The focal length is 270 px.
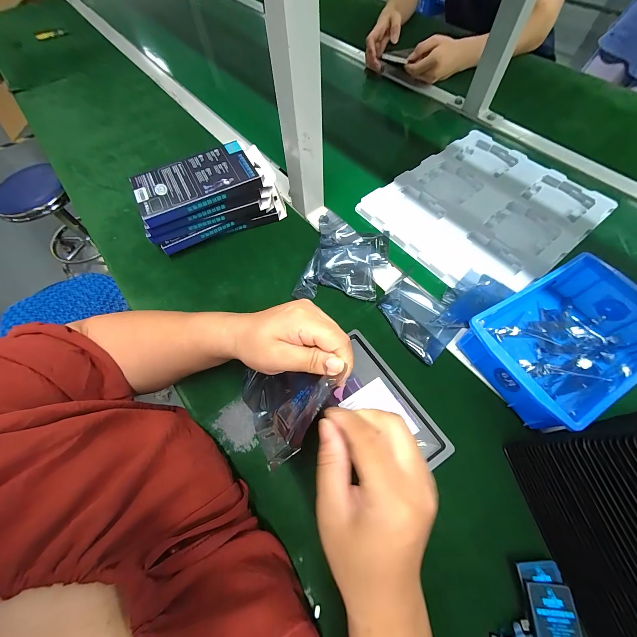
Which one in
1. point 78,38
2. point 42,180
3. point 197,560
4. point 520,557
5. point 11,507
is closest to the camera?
point 11,507

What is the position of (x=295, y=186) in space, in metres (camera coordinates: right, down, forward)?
(-0.040, -0.221, 0.460)

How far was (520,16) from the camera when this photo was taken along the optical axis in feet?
1.544

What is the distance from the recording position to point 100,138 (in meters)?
0.605

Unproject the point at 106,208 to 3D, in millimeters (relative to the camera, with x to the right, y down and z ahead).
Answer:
(-380, -197, 490)

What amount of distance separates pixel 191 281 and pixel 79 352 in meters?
0.174

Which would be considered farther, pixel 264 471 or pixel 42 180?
pixel 42 180

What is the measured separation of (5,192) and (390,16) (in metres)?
1.480

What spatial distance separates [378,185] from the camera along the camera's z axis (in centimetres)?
48.1

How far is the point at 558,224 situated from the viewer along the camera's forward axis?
0.434 metres

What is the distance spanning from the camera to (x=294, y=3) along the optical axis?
25.0cm

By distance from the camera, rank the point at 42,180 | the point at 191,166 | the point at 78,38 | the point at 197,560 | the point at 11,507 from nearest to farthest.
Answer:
the point at 11,507 → the point at 197,560 → the point at 191,166 → the point at 78,38 → the point at 42,180

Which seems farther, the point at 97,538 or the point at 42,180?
the point at 42,180

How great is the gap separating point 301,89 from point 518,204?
0.387 metres

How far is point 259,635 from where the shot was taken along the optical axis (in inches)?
6.99

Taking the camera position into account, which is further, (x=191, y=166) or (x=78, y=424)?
(x=191, y=166)

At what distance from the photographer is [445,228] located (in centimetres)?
43.8

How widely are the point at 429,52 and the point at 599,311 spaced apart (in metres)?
0.647

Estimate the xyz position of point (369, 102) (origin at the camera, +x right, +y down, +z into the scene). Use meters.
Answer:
(0.135, -0.575, 0.732)

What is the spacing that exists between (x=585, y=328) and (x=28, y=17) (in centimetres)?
185.0

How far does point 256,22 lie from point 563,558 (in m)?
1.314

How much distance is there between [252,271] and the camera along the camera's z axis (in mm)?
426

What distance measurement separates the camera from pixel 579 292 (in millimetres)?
361
